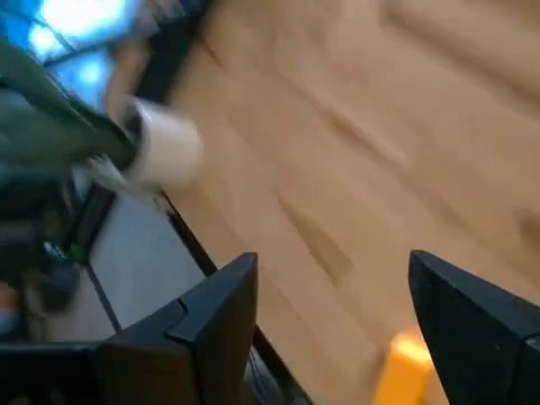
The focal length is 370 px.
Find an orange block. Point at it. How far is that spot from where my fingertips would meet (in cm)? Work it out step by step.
Where the fingertips would meet: at (339, 266), depth ≈ 10.9 cm
Orange block: at (406, 372), depth ≈ 28.1 cm
Ahead = object depth - fingertip depth = 28.1 - 10.9 = 17.2 cm
Right of the fingertips ≈ 6.9 cm
Down from the fingertips ≈ 11.2 cm
Straight-line distance = √(ahead² + right² + down²) = √(17.2² + 6.9² + 11.2²) = 21.7 cm
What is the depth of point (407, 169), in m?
0.319
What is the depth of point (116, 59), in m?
0.638
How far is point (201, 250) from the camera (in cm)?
46.9
